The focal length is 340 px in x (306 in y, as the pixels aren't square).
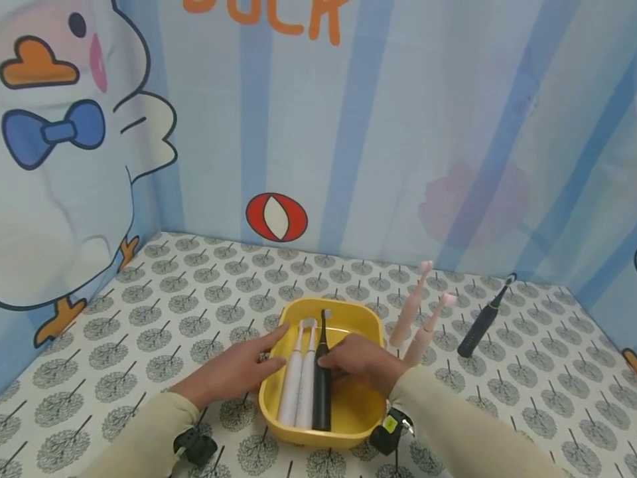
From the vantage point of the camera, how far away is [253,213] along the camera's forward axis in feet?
2.571

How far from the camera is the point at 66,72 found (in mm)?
446

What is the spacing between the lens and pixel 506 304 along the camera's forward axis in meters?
0.745

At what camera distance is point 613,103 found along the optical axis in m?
0.582

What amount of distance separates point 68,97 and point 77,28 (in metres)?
0.092

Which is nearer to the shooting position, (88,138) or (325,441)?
(325,441)

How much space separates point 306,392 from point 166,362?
21.6 centimetres

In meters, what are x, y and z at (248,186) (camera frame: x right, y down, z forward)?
(-0.149, -0.123, 0.741)

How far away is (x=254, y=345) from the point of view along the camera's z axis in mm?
460

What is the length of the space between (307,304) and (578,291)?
670mm

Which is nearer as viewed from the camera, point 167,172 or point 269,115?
point 269,115

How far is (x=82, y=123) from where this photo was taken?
1.616 ft

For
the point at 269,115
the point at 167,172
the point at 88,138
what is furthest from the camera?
the point at 167,172

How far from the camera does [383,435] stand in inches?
15.42

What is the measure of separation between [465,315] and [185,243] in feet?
2.063

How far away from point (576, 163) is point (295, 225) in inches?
23.17

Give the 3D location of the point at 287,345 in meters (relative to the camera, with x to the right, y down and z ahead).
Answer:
(-0.050, 0.192, 0.566)

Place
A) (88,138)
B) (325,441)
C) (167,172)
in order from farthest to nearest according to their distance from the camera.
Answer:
(167,172)
(88,138)
(325,441)

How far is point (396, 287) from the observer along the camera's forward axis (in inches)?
29.31

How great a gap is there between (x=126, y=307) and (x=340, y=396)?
0.398 meters

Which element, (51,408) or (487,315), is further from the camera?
(487,315)

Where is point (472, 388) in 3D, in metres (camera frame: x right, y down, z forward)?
(0.252, 0.269, 0.548)

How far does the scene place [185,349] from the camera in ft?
1.811
